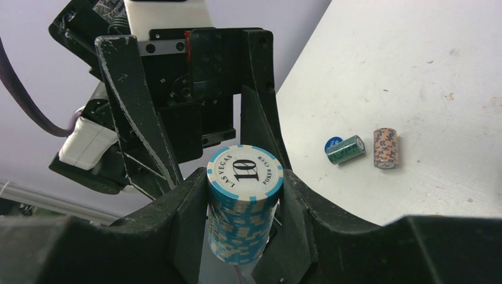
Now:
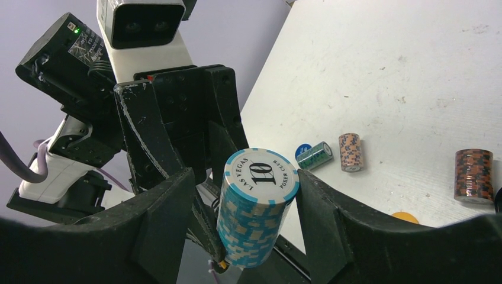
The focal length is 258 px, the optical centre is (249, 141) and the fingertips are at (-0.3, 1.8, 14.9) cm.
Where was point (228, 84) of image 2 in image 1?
[265, 48]
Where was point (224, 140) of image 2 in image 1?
[254, 104]
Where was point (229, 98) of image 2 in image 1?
[264, 62]
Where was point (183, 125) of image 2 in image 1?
[216, 86]
